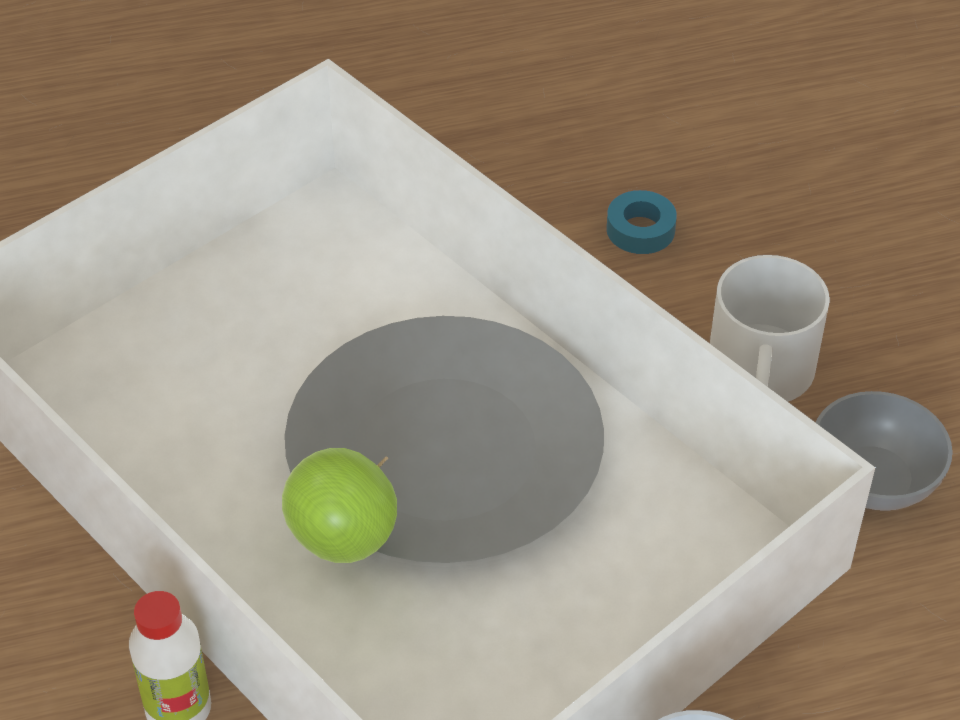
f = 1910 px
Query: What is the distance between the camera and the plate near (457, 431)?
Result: About 4.9 feet.
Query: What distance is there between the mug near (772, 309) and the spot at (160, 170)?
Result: About 1.7 feet.
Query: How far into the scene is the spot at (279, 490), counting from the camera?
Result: About 4.8 feet.
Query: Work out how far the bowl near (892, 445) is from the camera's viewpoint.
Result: About 4.9 feet.
